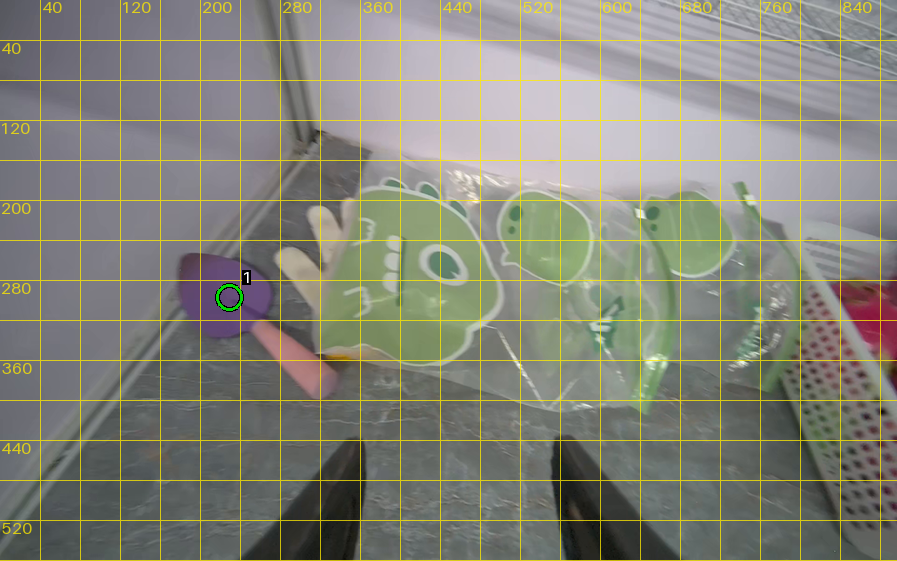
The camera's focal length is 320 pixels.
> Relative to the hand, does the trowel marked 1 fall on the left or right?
Left.
